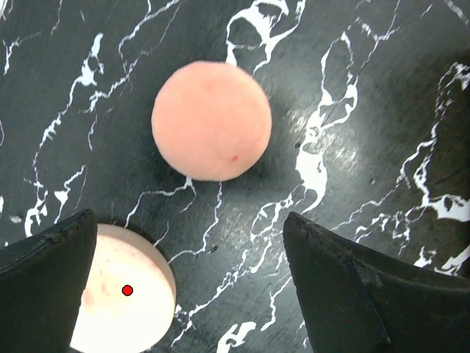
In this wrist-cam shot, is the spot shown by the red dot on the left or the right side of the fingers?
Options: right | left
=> left
